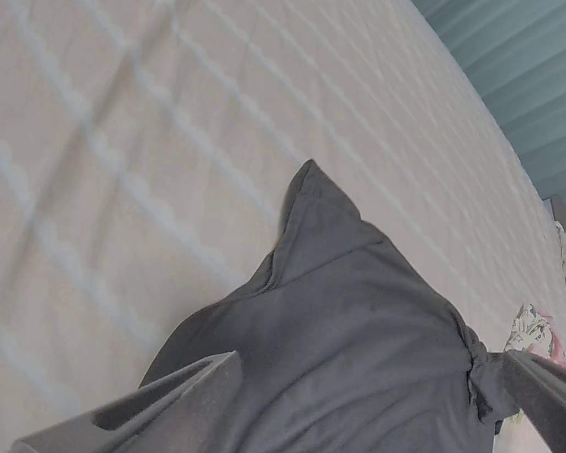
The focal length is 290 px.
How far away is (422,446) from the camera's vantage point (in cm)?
27.8

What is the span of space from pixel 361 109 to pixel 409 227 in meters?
0.202

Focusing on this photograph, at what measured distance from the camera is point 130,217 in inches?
8.95

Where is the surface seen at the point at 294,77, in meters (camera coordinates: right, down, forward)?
(0.008, -0.201, 0.367)

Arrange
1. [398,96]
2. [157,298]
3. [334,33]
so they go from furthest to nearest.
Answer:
[398,96]
[334,33]
[157,298]

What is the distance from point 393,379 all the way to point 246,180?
0.896 ft

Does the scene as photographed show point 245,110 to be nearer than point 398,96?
Yes

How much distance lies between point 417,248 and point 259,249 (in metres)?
0.242

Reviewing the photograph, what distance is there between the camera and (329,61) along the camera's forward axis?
0.418 m

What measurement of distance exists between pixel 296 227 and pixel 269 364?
13.1 cm

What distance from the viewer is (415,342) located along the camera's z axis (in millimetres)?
322

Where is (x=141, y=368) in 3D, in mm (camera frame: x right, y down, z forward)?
(-107, 101, 198)

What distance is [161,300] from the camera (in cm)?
22.1

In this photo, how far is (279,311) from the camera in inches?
10.19

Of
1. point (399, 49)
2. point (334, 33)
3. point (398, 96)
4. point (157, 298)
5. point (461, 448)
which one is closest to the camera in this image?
point (157, 298)

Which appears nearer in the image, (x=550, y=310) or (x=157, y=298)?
(x=157, y=298)

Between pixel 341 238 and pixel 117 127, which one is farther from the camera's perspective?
pixel 341 238

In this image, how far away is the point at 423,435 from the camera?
0.932ft

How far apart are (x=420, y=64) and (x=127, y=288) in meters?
0.785

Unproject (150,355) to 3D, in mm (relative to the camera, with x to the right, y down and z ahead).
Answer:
(-102, 93, 204)

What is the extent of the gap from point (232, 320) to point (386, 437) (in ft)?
0.710

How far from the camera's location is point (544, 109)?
3.130 feet

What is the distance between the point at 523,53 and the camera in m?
0.870
